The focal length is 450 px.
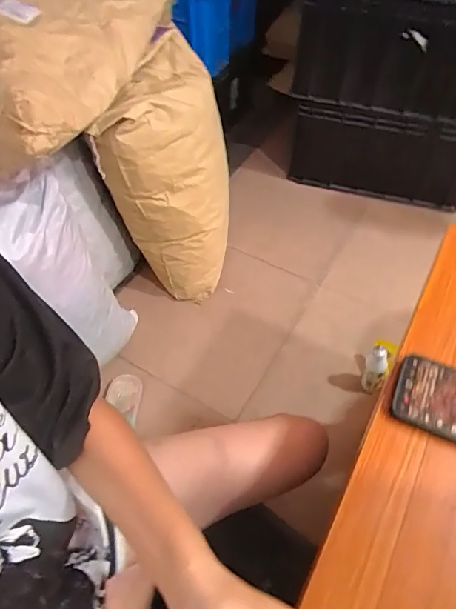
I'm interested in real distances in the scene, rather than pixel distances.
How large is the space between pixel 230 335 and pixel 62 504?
0.94m

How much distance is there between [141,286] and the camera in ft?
4.50

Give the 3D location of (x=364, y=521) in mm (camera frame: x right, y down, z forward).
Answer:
(127, 201, 419)

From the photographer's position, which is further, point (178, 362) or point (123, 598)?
point (178, 362)

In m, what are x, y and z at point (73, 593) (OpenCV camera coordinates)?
(-0.143, 0.267, 0.417)

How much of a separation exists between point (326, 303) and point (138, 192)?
633mm

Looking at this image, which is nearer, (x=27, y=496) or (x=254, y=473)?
(x=27, y=496)

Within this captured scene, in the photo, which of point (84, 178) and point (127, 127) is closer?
point (127, 127)

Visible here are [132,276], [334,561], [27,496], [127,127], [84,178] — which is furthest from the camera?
[132,276]

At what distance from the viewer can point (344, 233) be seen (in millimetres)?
1573

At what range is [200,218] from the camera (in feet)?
3.92

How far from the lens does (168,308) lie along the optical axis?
135.2 cm

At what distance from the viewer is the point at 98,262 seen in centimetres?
126.3

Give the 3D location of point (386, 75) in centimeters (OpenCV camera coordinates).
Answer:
(49.8, -72.0, 142.3)

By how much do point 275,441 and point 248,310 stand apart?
0.76 meters

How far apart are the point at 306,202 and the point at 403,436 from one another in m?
1.31

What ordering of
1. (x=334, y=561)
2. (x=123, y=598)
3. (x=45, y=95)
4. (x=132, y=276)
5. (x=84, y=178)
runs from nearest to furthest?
(x=334, y=561), (x=123, y=598), (x=45, y=95), (x=84, y=178), (x=132, y=276)

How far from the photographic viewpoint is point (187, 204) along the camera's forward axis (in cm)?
115.7

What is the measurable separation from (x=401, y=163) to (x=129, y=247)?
1.15 metres

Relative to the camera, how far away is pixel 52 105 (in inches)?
28.77

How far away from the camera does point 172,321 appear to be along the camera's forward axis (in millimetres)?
1322

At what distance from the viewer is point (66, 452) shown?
1.153 ft

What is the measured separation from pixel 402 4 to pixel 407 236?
2.225 ft
